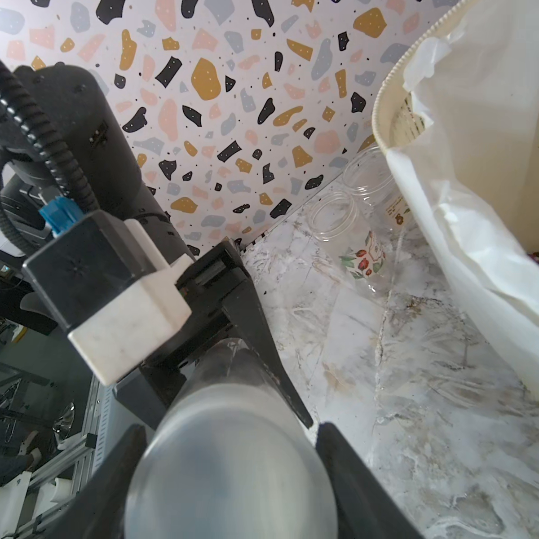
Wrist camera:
- If the white bag at (530, 88) were dragged vertically to the bottom of the photo, would the bottom-right quarter contain it?
A. no
B. yes
- B. yes
- Should a hand pushing the labelled jar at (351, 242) toward the gripper rest on its left side, camera's view?
A. no
B. yes
- A. no
